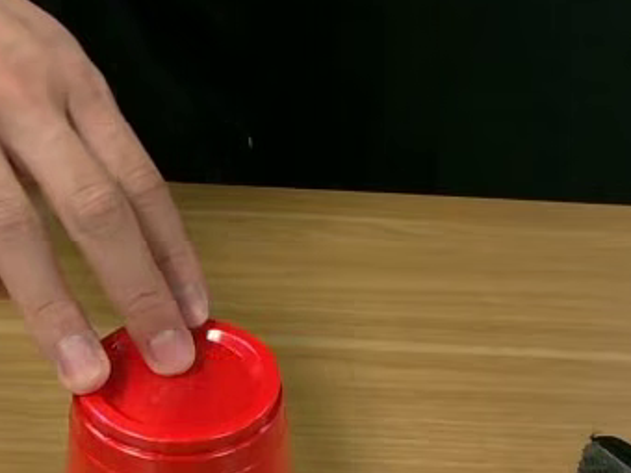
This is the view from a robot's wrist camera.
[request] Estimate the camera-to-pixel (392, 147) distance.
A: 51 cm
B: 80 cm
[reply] B
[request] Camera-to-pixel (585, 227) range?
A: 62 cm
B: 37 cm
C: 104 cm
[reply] A
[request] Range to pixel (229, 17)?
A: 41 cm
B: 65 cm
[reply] B
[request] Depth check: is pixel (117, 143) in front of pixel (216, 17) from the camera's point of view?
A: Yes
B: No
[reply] A
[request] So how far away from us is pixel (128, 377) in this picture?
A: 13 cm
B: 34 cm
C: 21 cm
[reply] C
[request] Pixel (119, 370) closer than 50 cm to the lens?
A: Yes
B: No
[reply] A
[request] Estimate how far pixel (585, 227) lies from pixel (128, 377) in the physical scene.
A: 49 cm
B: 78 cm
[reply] A
